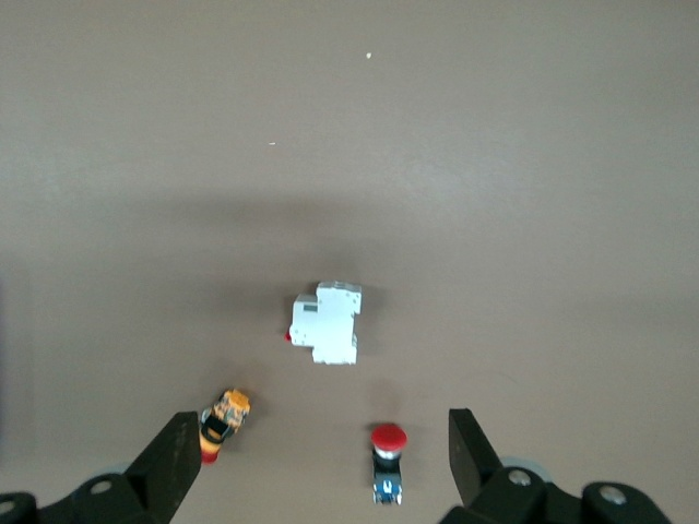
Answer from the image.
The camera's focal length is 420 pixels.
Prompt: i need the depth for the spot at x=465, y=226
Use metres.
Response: 0.434 m

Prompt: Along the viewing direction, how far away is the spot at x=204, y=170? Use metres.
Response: 0.431 m

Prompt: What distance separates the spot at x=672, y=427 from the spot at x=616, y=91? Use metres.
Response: 0.370 m

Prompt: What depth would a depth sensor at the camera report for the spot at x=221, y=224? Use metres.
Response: 0.440 m

